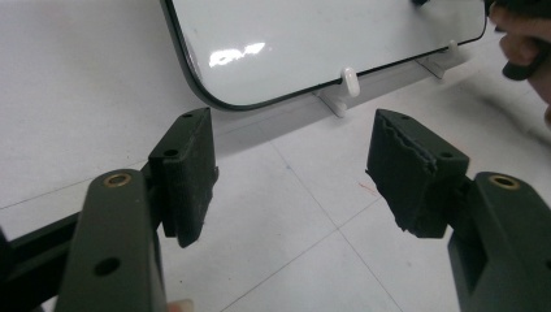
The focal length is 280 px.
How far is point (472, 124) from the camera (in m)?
0.281
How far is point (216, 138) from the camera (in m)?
0.188
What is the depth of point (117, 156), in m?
0.162
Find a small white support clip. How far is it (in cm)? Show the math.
Position in the image: (337, 94)
Edges: (327, 106), (356, 77)
Size in pixels = √((356 - 327)² + (106 - 77)²) = 41 px
Physical size ≈ 3.4 cm
Depth = focal length × physical size / size in pixels = 280 × 3.4 / 41 = 23.2 cm
